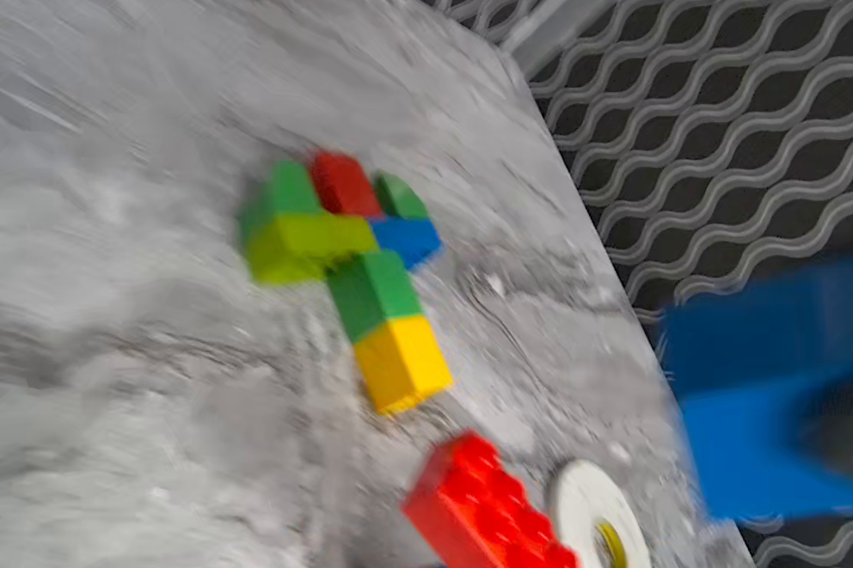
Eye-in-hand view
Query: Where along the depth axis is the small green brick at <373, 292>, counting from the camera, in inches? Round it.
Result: The scene depth at the small green brick at <373, 292> is 12 in.
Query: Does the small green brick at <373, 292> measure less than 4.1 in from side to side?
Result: yes
